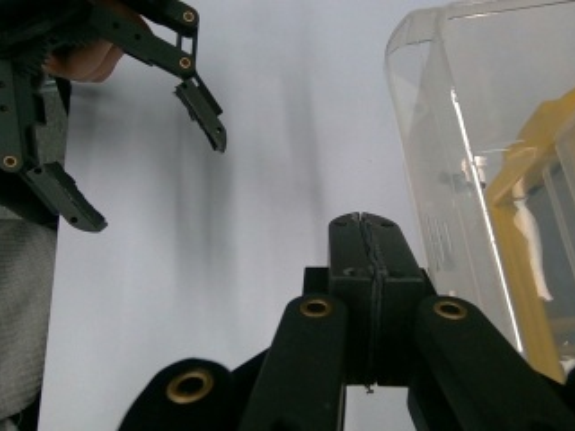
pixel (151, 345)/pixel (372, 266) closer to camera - Pixel (372, 266)
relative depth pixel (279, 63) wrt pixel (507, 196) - 4.5 inches
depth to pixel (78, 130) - 14.1 inches
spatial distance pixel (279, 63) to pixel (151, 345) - 10.0 inches
